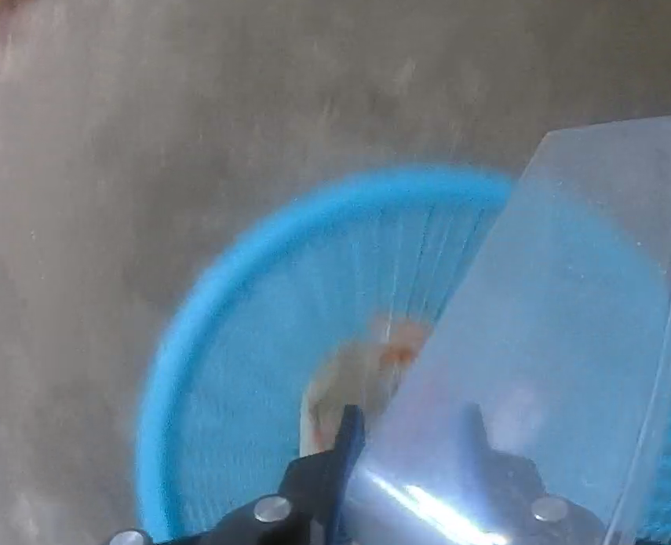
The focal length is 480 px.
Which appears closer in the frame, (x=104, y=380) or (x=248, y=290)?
(x=248, y=290)

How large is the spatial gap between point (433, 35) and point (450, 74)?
0.223 feet

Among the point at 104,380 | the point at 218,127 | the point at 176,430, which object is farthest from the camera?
the point at 218,127

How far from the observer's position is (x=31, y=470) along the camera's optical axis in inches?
14.10

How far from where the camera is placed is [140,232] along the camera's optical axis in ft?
1.432

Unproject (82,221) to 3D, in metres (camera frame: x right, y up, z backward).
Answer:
(-0.259, 0.054, -0.443)

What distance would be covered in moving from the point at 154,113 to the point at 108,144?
0.060 m

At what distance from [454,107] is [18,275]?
489 millimetres

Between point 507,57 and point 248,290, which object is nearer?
point 248,290

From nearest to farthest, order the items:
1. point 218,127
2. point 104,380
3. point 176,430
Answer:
1. point 176,430
2. point 104,380
3. point 218,127

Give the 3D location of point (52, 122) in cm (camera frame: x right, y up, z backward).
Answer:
(-34.7, 18.3, -49.4)

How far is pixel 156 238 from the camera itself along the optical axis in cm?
43.3

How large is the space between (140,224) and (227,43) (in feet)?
0.805

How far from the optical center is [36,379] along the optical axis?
1.273 feet

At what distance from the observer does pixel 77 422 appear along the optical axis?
1.228ft

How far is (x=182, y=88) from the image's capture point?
500mm

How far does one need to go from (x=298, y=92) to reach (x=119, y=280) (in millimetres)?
262

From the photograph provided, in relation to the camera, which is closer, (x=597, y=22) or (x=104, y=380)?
(x=104, y=380)

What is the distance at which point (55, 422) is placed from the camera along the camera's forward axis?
0.374 m

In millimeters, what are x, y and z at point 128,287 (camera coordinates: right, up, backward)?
(-191, -11, -417)

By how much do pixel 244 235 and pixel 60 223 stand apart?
0.676 ft

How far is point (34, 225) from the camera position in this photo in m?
0.445

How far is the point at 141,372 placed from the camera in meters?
0.389
